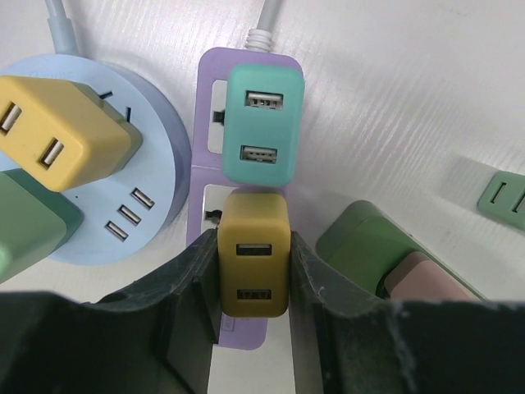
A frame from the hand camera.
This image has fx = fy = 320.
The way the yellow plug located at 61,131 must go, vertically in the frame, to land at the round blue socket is down.
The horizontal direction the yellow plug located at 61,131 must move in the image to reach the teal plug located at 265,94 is right.
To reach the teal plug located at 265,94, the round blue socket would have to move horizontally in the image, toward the right.
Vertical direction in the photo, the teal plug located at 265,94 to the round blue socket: down.
